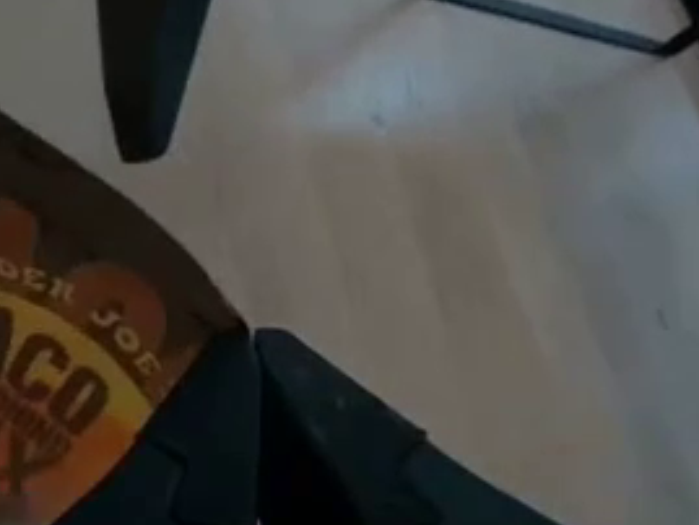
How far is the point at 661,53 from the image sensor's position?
53.6 centimetres

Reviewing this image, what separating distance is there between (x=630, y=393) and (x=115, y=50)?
11.69 inches

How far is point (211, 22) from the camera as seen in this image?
31.5 centimetres

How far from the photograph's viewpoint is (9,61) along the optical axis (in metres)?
0.251

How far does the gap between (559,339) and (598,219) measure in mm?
80

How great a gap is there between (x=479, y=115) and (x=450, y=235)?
2.90 inches

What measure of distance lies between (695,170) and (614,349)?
0.527ft

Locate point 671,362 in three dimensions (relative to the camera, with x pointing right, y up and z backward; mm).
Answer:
(138, -44, -413)

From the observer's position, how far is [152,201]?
26.5cm

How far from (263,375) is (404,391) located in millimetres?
217

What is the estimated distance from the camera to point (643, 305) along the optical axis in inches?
16.47

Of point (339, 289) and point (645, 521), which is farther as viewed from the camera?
point (645, 521)

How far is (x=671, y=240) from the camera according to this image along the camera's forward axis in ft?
1.496

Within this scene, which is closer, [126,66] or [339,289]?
[126,66]

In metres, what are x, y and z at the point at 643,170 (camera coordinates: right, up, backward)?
(0.146, 0.048, -0.469)

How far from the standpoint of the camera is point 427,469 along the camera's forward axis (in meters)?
0.072

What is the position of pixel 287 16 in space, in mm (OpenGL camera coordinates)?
(-26, 100, -343)

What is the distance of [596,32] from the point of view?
49.6 centimetres

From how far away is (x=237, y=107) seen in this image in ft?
1.006

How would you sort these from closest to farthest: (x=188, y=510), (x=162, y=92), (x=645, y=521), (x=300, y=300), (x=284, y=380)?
1. (x=188, y=510)
2. (x=284, y=380)
3. (x=162, y=92)
4. (x=300, y=300)
5. (x=645, y=521)

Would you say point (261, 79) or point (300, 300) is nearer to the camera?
point (300, 300)

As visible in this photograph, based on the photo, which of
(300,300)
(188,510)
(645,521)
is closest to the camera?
(188,510)
